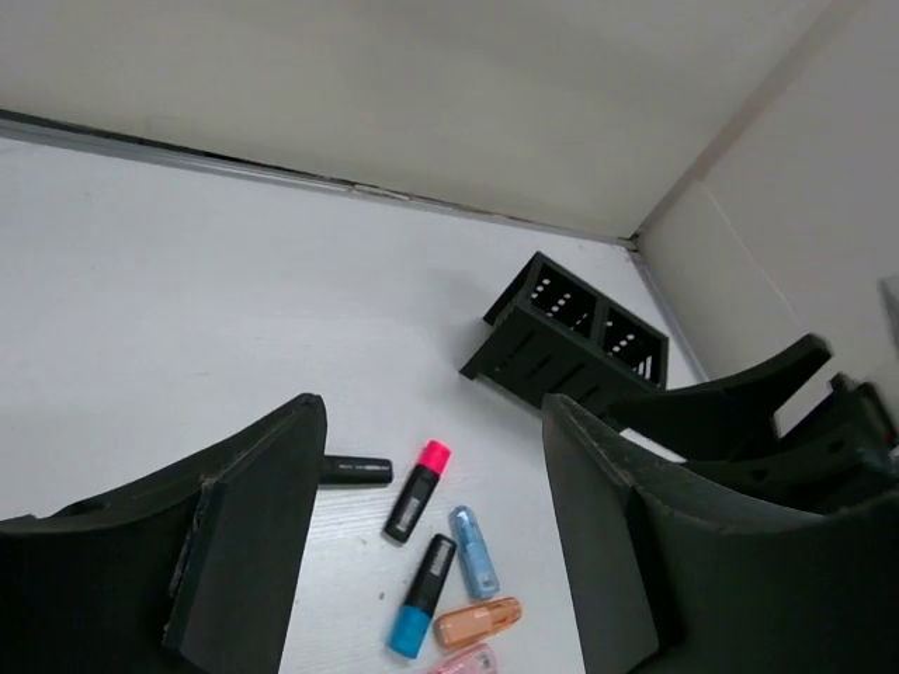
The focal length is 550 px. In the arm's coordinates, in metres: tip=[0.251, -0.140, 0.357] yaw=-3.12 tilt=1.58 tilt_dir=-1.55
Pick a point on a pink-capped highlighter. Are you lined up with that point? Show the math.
Pink-capped highlighter: at (417, 490)
Where the gripper would land if it went straight down: (237, 645)
Gap right in the image ≈ 0.127 m
Gap up in the image ≈ 0.135 m
Image right, in the arm's axes = (cos(yaw), sin(yaw)) = (cos(-3.12), sin(-3.12)) = (-1.000, -0.022)
Image up, in the arm's axes = (-sin(yaw), cos(yaw)) = (0.022, -1.000)
Move = gap right × image right + gap up × image up = 0.127 × (-1.000, -0.022) + 0.135 × (0.022, -1.000) = (-0.124, -0.138) m
Goal = tip + move = (0.251, -0.140) + (-0.124, -0.138) = (0.127, -0.278) m
Distance to move = √((-0.124)² + (-0.138)²) = 0.186 m
Lined up (within 0.02 m)? 0.186 ≥ 0.02, so no
